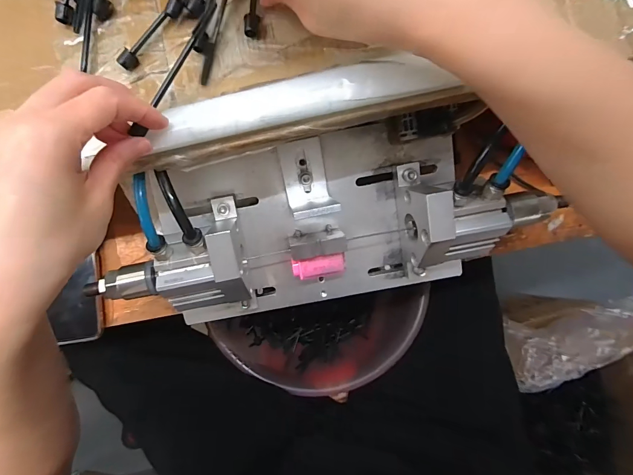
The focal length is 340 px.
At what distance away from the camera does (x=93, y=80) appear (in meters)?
0.166

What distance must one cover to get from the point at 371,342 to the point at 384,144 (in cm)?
37.4

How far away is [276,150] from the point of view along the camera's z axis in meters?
0.297

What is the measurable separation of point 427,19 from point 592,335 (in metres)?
0.686

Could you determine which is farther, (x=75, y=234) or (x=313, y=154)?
(x=313, y=154)

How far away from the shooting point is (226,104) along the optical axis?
210 mm

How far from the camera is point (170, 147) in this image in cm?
20.8

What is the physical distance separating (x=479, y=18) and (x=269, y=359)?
1.685 ft

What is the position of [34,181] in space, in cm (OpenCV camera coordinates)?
(-12.4, -2.5, 13.7)

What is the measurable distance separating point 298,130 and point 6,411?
238mm

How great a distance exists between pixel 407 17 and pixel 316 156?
0.149m

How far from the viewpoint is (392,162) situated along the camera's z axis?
319mm

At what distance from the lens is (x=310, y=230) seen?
12.78 inches

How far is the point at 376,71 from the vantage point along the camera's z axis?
0.212 meters

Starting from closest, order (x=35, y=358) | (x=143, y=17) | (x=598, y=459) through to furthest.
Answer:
(x=35, y=358) < (x=143, y=17) < (x=598, y=459)

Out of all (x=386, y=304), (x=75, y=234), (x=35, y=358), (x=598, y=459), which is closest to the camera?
(x=75, y=234)

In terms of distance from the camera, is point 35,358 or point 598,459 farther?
point 598,459

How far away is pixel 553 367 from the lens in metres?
0.631

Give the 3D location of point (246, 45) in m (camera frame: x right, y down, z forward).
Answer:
(-0.050, -0.134, 0.226)

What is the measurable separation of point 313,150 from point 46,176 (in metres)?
0.204

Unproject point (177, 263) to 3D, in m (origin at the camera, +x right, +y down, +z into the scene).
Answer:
(-0.109, 0.020, 0.255)

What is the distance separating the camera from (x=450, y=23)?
162mm

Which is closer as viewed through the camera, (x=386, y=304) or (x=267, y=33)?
(x=267, y=33)
